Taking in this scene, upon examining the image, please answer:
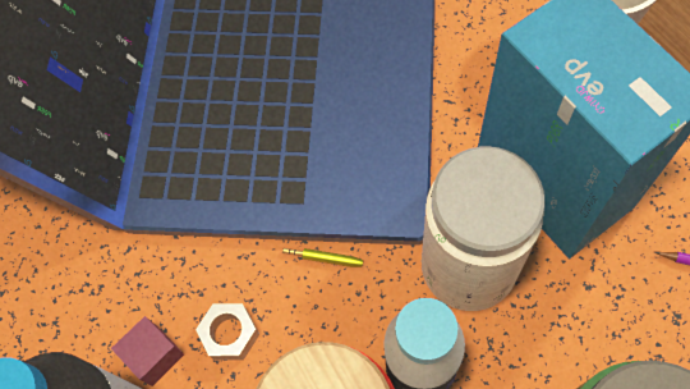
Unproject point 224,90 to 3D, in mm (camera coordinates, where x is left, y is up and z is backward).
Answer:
(85, 74, -564)

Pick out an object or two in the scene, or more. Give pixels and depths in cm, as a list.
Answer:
- bottle (423, 351): 37.8 cm
- laptop (169, 42): 58.2 cm
- cube (147, 351): 48.3 cm

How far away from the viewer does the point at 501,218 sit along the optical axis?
39.8 centimetres

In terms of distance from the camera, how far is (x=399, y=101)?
1.815 ft

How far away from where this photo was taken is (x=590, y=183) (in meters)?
0.422

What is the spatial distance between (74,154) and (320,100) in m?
0.166

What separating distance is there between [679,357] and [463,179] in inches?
7.87

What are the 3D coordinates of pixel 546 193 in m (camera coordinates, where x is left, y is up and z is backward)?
(-0.124, 0.000, -0.482)

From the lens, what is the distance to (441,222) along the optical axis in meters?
0.401

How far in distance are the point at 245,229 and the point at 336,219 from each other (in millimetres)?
60

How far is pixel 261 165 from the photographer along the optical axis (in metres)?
0.540

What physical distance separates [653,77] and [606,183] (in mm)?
59

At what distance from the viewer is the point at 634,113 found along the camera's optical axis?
384mm

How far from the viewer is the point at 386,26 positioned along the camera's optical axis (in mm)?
577

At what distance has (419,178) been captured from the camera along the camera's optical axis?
1.740ft
